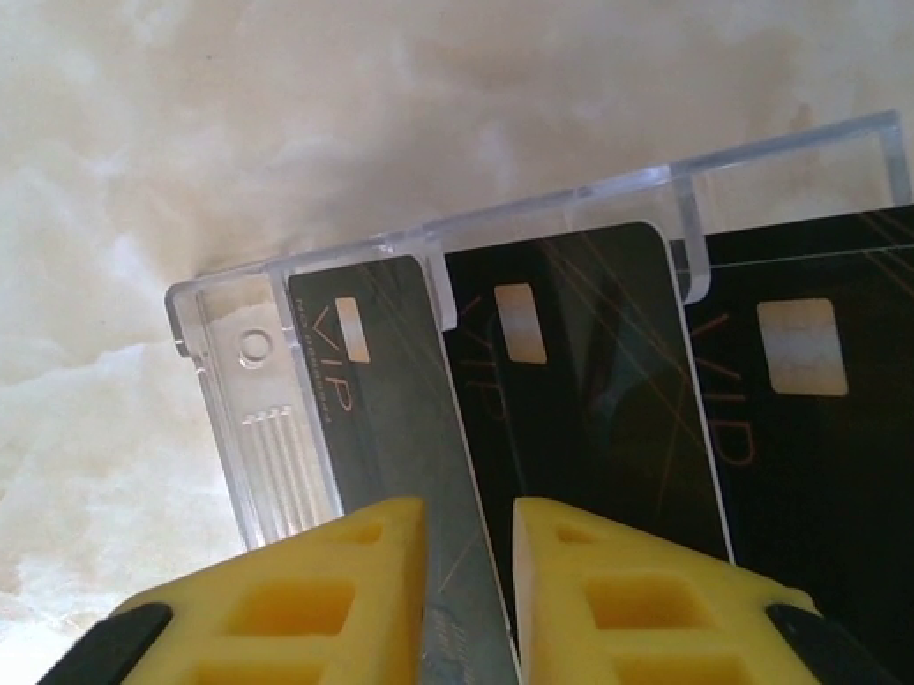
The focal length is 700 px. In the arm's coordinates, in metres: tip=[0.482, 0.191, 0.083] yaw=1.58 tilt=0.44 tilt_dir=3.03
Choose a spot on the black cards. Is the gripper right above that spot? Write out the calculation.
Black cards: at (583, 385)
Where the gripper would land: (468, 508)
Offset right in the picture ~ 0.014 m
Offset up in the picture ~ 0.020 m
Picture right, in the arm's axes = (cos(yaw), sin(yaw)) = (cos(1.58), sin(1.58)) = (-0.009, 1.000)
Picture up, in the arm's axes = (-sin(yaw), cos(yaw)) = (-1.000, -0.009)
Move = offset right * picture right + offset up * picture up = 0.014 * (-0.009, 1.000) + 0.020 * (-1.000, -0.009) = (-0.020, 0.014) m
Target = tip + move = (0.482, 0.191) + (-0.020, 0.014) = (0.462, 0.205) m
Length of the move = sqrt((-0.020)**2 + 0.014**2) = 0.024 m
Lined up (within 0.02 m)? 0.024 >= 0.02, so no
